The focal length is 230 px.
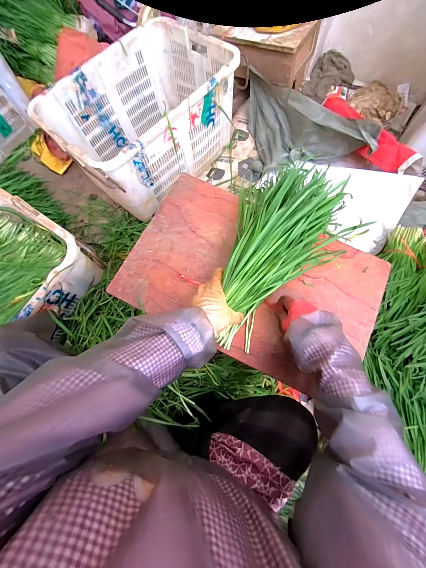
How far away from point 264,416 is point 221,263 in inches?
13.47

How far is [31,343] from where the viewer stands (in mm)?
437

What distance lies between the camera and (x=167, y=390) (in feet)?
1.84

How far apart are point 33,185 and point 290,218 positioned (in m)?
1.13

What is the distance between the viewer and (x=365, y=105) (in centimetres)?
117.7

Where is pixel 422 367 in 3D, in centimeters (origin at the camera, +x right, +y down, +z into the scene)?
(58.0, 23.1, 63.1)

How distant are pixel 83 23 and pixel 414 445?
206.5 centimetres

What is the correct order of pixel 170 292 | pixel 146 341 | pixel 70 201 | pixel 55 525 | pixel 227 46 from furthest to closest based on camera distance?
pixel 70 201 > pixel 227 46 > pixel 170 292 > pixel 146 341 > pixel 55 525

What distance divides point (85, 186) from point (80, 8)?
2.809 feet

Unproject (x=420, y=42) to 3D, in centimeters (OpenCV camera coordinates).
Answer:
(99.5, -115.8, 109.2)

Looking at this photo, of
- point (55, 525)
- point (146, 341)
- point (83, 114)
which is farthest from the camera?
point (83, 114)

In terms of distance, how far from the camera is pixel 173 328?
14.63 inches

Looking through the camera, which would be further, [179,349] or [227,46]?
[227,46]

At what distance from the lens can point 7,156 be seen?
1107 mm

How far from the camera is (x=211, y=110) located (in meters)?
0.87

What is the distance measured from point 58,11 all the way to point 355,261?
1.95 m

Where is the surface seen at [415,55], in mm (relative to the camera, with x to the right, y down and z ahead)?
(1003, -1130, 1127)

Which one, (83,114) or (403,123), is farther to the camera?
(403,123)

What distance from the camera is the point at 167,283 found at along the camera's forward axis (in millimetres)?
544

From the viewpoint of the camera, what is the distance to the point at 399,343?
68.6cm

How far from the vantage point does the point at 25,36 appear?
45.56 inches

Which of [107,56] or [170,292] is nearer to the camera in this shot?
[170,292]

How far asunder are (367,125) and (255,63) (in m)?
0.57
